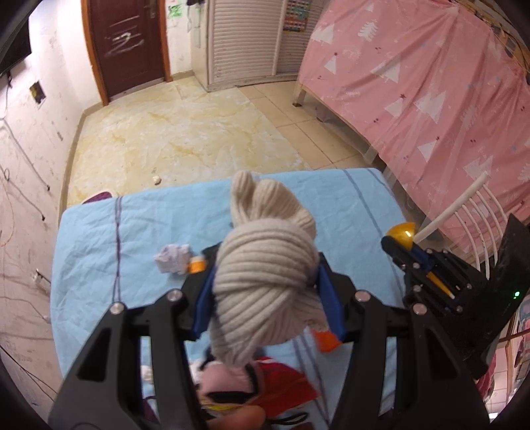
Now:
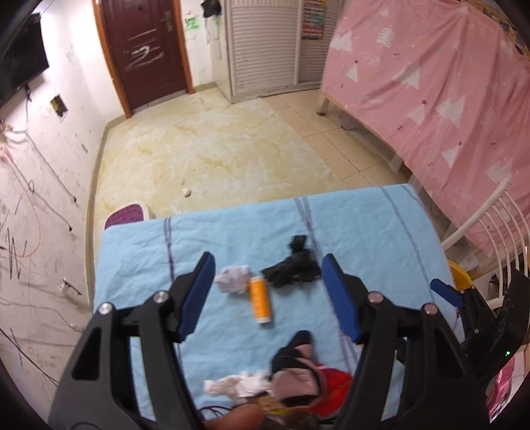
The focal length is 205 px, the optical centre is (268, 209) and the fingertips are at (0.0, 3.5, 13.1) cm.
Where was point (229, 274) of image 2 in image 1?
[168, 253]
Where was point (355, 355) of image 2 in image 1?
[308, 349]
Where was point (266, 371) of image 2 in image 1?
[202, 360]
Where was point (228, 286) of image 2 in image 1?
[167, 266]
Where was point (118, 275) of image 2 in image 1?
[71, 255]
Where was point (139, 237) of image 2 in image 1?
[92, 217]
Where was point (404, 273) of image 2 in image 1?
[367, 261]
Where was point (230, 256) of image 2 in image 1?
[174, 235]
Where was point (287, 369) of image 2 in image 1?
[219, 358]
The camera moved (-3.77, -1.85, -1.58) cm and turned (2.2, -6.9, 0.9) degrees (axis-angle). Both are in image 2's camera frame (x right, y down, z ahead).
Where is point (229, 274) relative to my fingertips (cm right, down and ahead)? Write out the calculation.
Match in image 1: (168, 253)
Lens distortion: too large to triangulate
Depth ~ 22.4 cm
Right of the camera ~ -4.4 cm
Down from the camera ~ 7.6 cm
From the fingertips = (right, down, depth) - fingertips = (-4.4, 7.6, 22.4) - (0.0, 3.5, 13.1) = (-4.4, 4.1, 9.3) cm
Between the fingers? no
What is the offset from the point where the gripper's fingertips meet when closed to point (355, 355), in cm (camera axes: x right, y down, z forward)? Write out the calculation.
Match in image 1: (308, 349)
Lens distortion: too large to triangulate
Depth ~ 18.8 cm
Right of the camera ~ 10.8 cm
Down from the camera ~ 18.2 cm
From the fingertips = (right, down, depth) - fingertips = (10.8, 18.2, 18.8) - (0.0, 3.5, 13.1) = (10.8, 14.7, 5.7) cm
Between the fingers? no
